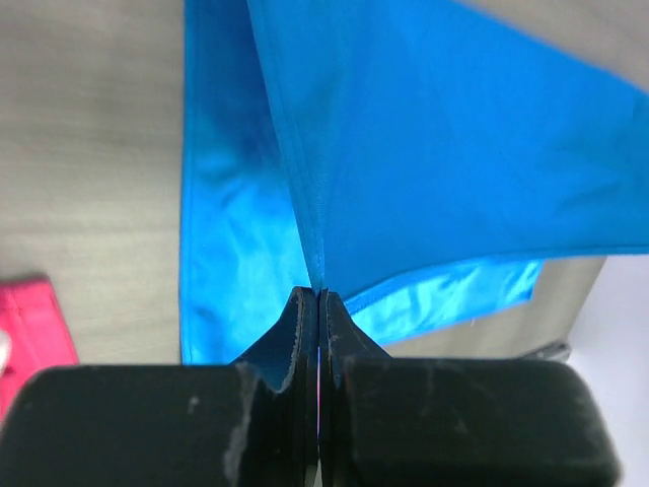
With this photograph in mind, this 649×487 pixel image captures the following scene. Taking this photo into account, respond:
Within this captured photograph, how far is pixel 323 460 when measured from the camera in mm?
68

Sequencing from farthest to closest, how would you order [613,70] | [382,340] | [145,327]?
[613,70] > [382,340] > [145,327]

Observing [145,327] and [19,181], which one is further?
[145,327]

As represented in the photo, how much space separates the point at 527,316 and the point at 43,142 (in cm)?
60.5

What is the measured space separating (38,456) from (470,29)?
0.336m

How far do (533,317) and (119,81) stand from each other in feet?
2.004

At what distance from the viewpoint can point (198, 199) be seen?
22.7 centimetres

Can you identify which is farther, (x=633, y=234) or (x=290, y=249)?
(x=633, y=234)

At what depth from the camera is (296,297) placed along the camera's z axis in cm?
12.7

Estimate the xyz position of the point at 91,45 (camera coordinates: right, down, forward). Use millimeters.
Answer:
(-102, -87, 171)

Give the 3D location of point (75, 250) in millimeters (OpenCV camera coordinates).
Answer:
(-128, 2, 202)

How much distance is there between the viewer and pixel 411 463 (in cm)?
2.9

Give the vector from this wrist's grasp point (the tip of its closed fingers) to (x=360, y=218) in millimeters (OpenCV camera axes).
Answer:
(26, -36, 109)

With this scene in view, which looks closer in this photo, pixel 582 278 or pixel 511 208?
pixel 511 208

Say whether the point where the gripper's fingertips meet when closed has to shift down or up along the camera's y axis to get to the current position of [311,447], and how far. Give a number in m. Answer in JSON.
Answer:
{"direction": "down", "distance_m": 0.018}

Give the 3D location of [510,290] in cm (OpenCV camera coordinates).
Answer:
(23.6, 5.7, 50.5)

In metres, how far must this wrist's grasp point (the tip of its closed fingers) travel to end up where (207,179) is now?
0.113

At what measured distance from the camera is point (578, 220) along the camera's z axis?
1.226ft

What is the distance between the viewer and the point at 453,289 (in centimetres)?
42.5

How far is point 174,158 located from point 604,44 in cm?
43.6

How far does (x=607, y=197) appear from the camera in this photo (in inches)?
15.30

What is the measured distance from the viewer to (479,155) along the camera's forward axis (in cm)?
31.2

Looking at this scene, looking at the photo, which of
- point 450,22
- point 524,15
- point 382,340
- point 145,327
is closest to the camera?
point 145,327

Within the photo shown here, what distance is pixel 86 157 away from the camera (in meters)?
0.188

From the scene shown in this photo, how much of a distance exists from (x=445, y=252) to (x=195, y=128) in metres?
0.198

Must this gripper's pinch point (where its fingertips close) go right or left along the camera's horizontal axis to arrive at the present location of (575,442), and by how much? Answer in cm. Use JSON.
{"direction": "right", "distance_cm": 2.2}

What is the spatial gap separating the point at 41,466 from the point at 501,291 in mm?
523
